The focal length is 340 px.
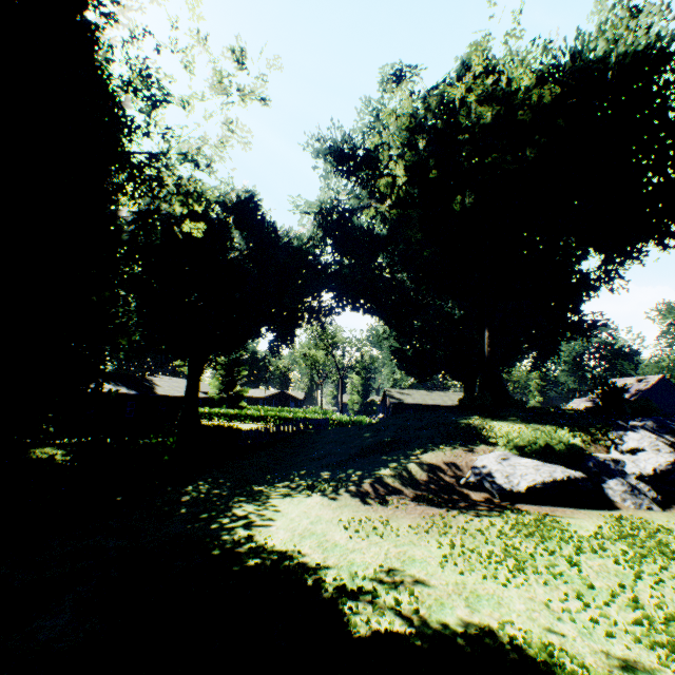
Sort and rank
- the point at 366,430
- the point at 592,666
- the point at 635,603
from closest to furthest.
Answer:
the point at 592,666 < the point at 635,603 < the point at 366,430

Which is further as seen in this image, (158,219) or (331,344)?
(331,344)

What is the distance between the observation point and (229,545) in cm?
753

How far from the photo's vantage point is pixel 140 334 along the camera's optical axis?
31.6 m

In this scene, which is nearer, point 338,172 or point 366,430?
point 366,430

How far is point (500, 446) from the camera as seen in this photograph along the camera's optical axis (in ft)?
45.5

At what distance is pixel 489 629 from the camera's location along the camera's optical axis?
4441 mm

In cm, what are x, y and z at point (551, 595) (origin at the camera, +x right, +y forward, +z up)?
(349, 552, -421)

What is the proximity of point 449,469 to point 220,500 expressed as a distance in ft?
28.0

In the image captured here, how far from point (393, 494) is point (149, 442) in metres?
10.2

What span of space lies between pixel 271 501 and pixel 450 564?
6.08 metres

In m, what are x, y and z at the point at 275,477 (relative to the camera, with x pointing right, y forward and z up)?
(-2.75, 15.02, -6.22)

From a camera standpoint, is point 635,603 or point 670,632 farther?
point 635,603

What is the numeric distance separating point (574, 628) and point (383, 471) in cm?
829

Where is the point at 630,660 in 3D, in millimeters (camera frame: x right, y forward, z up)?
(3540, 4082, -3910)

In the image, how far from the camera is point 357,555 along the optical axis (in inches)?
261

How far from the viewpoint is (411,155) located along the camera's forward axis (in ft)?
82.1

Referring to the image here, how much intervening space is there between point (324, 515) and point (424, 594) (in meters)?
4.11

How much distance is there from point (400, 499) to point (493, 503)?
3.03 metres

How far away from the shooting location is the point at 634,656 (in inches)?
164

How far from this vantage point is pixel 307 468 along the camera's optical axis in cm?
1591

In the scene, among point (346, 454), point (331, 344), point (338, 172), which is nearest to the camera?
point (346, 454)

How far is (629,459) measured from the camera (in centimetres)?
1301
